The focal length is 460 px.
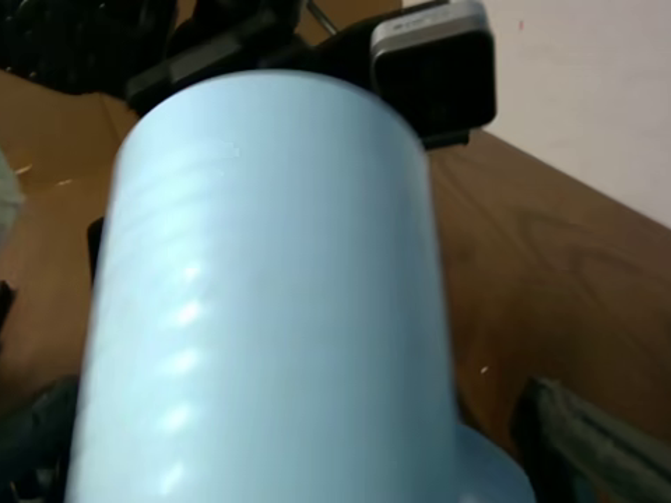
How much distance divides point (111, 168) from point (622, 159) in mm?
828

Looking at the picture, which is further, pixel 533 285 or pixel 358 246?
pixel 533 285

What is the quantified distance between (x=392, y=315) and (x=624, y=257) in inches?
18.96

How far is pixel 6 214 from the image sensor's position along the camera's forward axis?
839 millimetres

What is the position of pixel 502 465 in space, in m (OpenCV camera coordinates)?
(0.031, 0.040, 0.087)

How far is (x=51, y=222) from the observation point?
714mm

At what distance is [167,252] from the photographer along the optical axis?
0.073 meters

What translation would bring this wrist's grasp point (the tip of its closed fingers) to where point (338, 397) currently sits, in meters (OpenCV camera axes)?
(0.009, -0.015, -0.033)

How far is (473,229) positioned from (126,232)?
0.501m

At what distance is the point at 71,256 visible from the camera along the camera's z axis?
61.6cm

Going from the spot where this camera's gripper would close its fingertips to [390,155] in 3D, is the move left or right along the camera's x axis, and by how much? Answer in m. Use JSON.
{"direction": "right", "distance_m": 0.018}

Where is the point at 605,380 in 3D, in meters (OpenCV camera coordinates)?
(0.204, 0.098, 0.361)

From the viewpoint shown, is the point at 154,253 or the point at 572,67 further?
the point at 572,67

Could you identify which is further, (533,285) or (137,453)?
(533,285)

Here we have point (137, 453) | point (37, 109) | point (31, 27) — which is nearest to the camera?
point (137, 453)

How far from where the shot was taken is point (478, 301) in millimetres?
447

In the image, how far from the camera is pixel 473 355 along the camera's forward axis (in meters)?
0.395

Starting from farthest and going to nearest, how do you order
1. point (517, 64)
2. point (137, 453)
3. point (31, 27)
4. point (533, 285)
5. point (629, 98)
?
point (517, 64) > point (629, 98) > point (533, 285) > point (31, 27) > point (137, 453)

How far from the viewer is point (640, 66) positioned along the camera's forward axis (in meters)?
0.471

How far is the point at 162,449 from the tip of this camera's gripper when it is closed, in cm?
3.6

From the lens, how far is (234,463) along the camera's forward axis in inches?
2.36

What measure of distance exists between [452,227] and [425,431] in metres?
0.499

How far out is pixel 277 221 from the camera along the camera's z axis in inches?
2.76

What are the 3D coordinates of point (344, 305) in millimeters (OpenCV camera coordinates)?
(1, 8, 66)

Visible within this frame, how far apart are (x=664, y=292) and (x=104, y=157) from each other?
87.7cm

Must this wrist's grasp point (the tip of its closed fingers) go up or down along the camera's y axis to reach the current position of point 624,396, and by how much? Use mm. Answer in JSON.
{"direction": "down", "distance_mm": 71}

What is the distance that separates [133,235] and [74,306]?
525 millimetres
